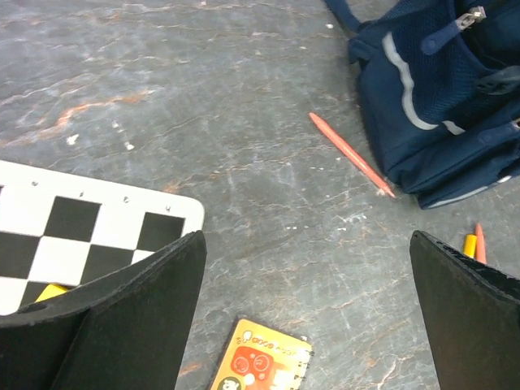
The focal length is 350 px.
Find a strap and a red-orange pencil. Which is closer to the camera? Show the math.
Strap: at (344, 19), depth ≈ 46.2 cm
Red-orange pencil: at (320, 122), depth ≈ 41.3 cm
Comparison: 41.3 < 46.2
Answer: red-orange pencil
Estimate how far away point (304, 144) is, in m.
0.41
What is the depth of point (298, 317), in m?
0.37
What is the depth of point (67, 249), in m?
0.30
